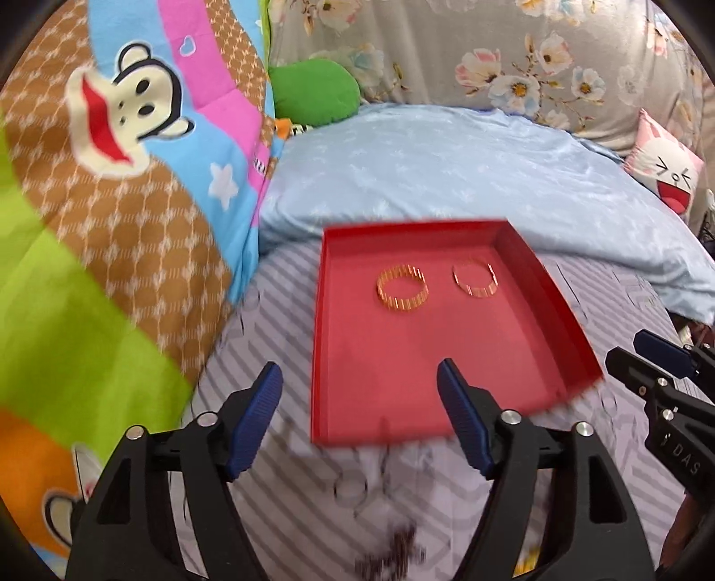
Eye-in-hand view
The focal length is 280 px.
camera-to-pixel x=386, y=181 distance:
16.7 inches.
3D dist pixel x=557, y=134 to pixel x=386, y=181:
34.5 inches.
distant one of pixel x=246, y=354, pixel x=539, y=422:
Pixel x=246, y=354.
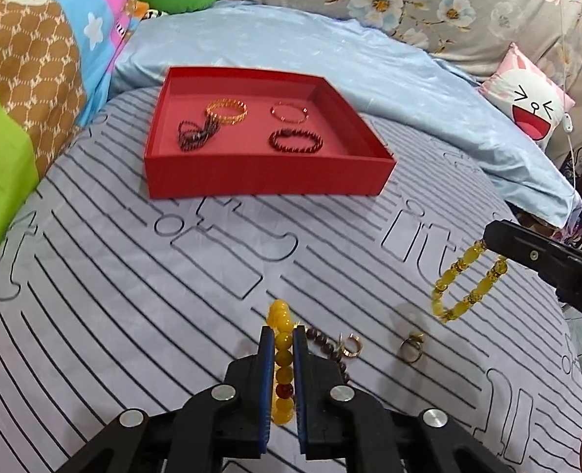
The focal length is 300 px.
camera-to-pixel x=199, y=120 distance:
14.1 inches.
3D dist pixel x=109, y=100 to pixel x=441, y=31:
50.3 inches.
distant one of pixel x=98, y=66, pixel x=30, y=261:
Pixel x=98, y=66.
